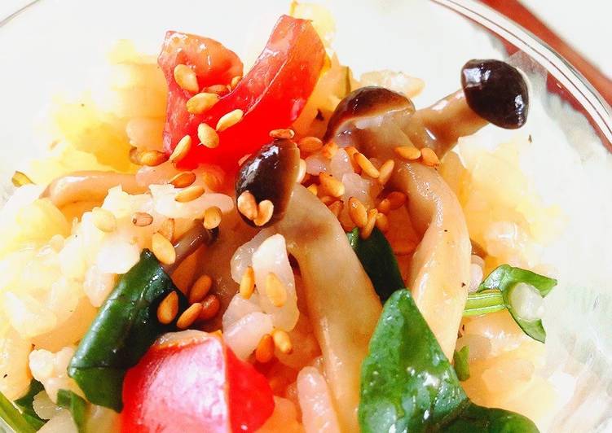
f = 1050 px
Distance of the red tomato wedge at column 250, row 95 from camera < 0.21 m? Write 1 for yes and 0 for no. 1
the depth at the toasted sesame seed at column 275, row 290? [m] Approx. 0.094 m
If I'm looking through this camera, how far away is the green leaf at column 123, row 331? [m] Approx. 0.094 m
